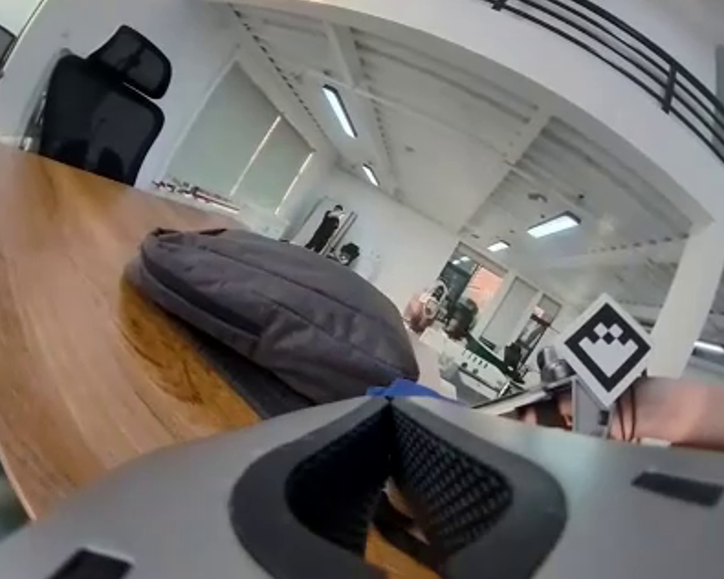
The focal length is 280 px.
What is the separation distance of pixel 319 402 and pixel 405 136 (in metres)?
4.015

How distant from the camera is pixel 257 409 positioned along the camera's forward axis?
28.2 cm

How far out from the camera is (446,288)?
14.370 feet

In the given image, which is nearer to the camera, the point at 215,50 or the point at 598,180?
the point at 598,180

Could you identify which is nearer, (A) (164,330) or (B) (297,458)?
(B) (297,458)

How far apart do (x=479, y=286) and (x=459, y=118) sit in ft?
8.950

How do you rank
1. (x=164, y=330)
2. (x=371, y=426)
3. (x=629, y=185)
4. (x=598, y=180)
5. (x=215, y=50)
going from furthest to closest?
(x=215, y=50) → (x=598, y=180) → (x=629, y=185) → (x=164, y=330) → (x=371, y=426)

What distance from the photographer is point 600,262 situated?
10.687ft

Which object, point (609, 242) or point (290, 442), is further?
point (609, 242)

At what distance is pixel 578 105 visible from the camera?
3.976ft

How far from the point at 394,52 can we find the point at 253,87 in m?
2.614

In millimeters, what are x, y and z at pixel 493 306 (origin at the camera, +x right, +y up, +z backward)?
(2167, -320, -4280)

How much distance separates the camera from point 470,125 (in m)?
2.477

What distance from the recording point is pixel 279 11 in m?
2.102

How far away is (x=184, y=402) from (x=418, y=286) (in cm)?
433.9

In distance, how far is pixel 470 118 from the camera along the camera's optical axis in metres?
2.363

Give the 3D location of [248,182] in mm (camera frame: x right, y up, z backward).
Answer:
(-1982, 1803, -4388)

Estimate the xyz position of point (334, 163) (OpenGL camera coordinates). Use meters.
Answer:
(-0.527, 2.268, -4.698)

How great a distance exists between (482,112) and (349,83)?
153.1 centimetres

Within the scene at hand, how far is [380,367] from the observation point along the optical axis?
0.992 ft

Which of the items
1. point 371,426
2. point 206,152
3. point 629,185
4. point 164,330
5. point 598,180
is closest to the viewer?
point 371,426

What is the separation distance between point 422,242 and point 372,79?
8.454 feet

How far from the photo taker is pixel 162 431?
0.642 feet
